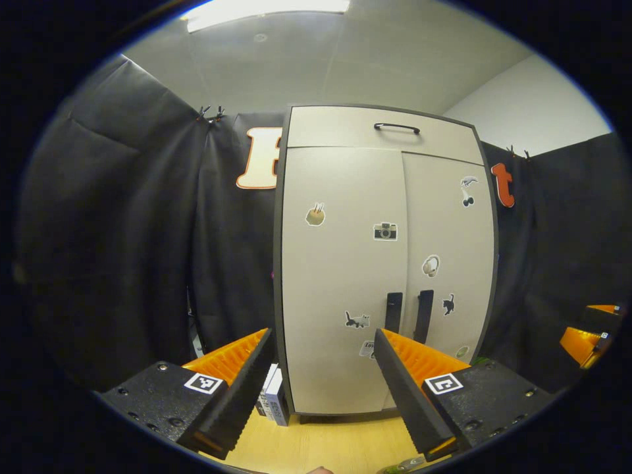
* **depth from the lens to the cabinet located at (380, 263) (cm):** 39.2
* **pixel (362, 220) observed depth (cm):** 40.2
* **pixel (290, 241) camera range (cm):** 39.9
